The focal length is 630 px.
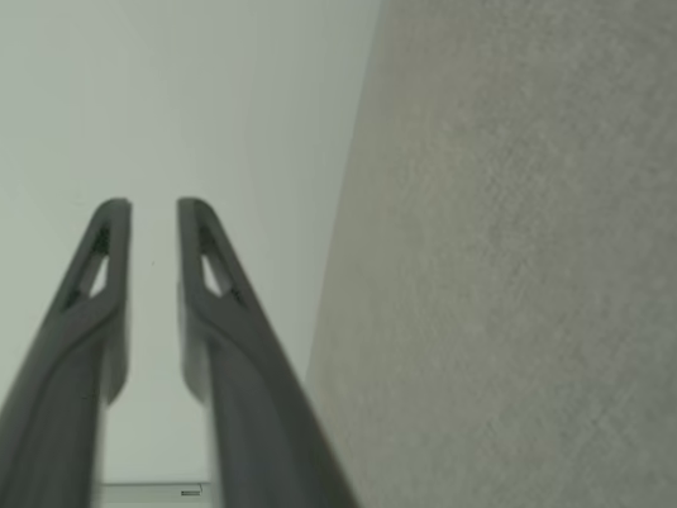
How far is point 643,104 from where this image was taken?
0.600 feet

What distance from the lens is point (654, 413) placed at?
7.46 inches

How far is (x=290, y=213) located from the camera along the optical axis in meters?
0.75

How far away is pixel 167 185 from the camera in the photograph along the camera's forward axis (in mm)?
679

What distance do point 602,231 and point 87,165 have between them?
565mm

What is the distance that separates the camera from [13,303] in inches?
28.99

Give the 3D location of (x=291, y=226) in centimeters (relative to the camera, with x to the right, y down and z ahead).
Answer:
(-5.6, -3.4, 76.4)

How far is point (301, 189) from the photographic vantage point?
0.73 meters

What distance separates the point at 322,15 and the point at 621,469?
0.51 metres

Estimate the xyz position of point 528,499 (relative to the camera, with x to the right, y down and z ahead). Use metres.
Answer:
(0.060, 0.081, 0.241)

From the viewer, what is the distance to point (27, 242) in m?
0.69

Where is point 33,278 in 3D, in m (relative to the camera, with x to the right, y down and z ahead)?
(-0.378, 0.036, 0.719)

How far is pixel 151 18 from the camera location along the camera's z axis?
1.830 ft

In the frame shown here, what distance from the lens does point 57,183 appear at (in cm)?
64.4
